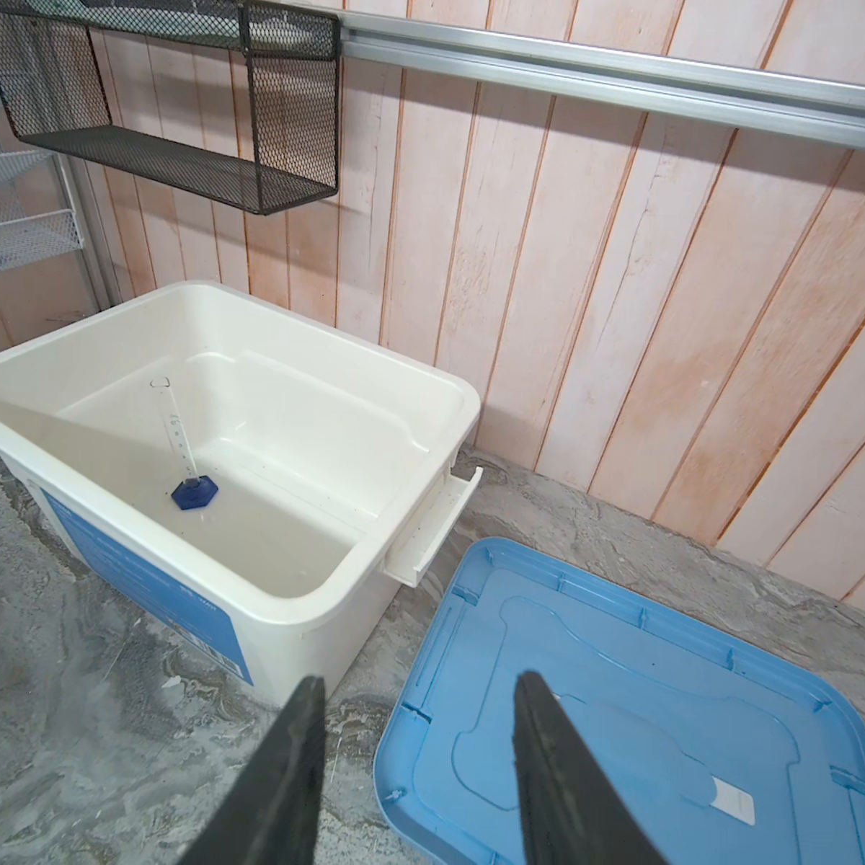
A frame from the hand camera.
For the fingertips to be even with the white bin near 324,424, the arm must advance 36.5 centimeters.
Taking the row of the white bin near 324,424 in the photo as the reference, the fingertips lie below it.
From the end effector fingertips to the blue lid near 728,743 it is 40.1 centimeters.
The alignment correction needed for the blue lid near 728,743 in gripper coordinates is 23.8 centimeters right and 28.0 centimeters down.
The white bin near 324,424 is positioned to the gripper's left.
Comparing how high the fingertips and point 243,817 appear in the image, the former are higher.
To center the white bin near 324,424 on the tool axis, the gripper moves 8.8 centimeters left and 12.9 centimeters down.
